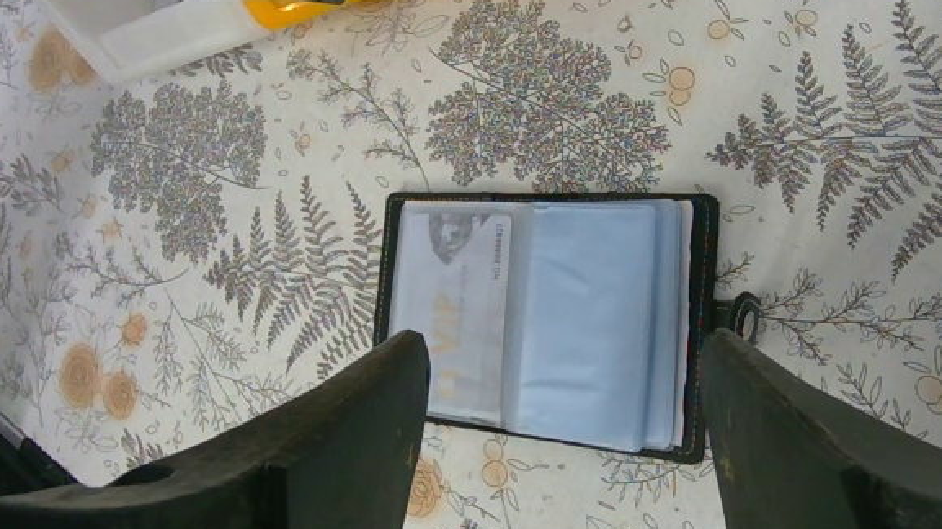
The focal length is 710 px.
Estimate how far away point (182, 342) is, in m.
0.395
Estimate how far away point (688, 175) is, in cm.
28.4
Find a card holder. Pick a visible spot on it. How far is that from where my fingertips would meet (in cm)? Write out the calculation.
Where the fingertips would meet: at (562, 345), depth ≈ 14.9 cm
Card holder: at (634, 330), depth ≈ 27.6 cm
Forward = object depth - fingertip depth = 27.6 - 14.9 = 12.7 cm
Right of the fingertips ≈ 2.7 cm
Down from the fingertips ≈ 1.0 cm
Distance = sqrt(forward^2 + right^2 + down^2) = sqrt(12.7^2 + 2.7^2 + 1.0^2) = 13.0 cm
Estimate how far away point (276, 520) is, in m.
0.073
